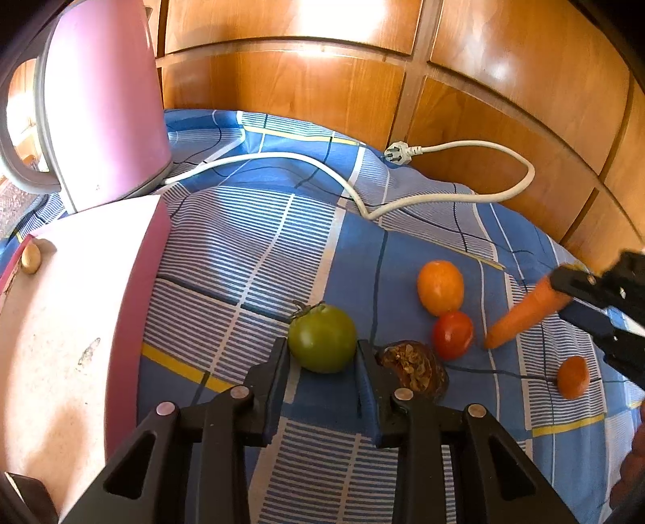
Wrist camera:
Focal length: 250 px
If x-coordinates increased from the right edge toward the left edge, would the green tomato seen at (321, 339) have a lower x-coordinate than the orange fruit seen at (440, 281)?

no

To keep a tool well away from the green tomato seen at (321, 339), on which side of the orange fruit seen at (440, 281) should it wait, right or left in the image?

right

